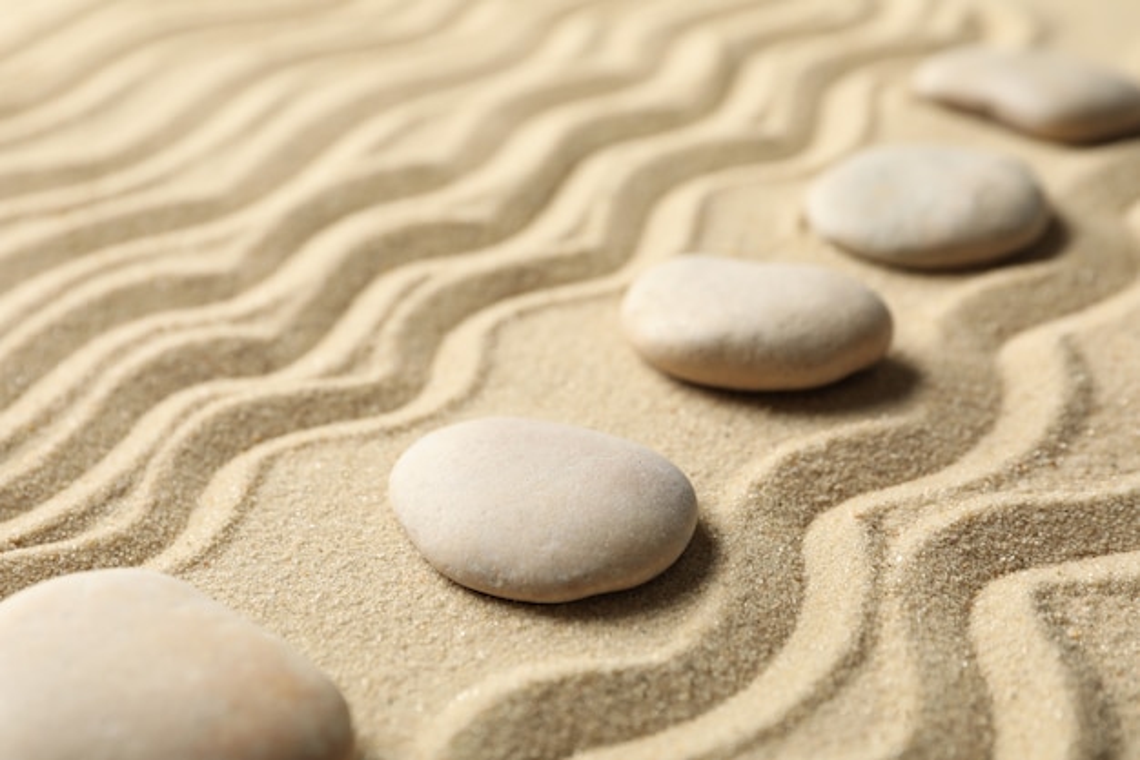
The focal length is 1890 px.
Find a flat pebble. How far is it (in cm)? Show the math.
Location: (541, 509)
Endpoints: (388, 491), (694, 523)
Size in the image = sqrt((694 - 388)^2 + (523 - 491)^2) = 308 px
Actual size: about 4.4 cm
Distance from the camera = focal length * actual size / size in the image = 1890 * 4.4 / 308 = 27.0 cm
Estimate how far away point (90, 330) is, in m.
0.318
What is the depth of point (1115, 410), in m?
0.305
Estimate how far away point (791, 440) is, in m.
0.298
